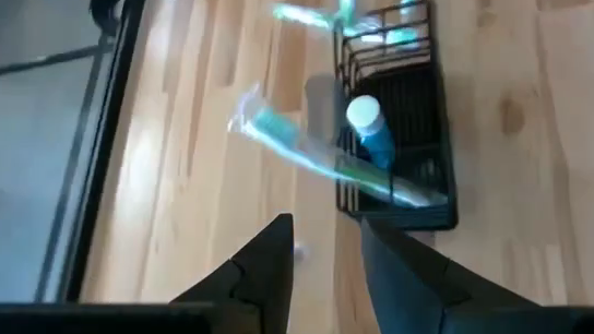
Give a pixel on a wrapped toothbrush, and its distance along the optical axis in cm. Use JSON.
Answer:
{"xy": [323, 162], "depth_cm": 22.6}

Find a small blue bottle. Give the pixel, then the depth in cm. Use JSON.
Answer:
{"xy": [368, 128], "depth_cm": 24.8}

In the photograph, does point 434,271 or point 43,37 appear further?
point 43,37

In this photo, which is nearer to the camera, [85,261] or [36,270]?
[85,261]

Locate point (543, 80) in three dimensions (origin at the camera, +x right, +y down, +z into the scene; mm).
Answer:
(213, -75, 307)

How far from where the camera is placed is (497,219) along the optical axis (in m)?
0.287

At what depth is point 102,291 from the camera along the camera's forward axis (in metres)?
0.410

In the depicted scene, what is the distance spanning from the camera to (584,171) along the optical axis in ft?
0.903

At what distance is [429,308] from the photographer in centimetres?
6.3

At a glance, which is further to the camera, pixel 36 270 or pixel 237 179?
pixel 36 270

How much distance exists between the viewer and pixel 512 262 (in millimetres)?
274

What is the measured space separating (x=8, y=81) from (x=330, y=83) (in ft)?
8.957

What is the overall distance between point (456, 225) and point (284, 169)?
0.173 meters

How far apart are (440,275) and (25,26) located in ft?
10.361

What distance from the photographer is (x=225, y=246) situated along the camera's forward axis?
371 millimetres

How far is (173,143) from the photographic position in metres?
0.440

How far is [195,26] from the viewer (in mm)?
492

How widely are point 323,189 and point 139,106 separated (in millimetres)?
297

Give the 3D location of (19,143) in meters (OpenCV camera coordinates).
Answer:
(-1.614, -0.136, 2.016)
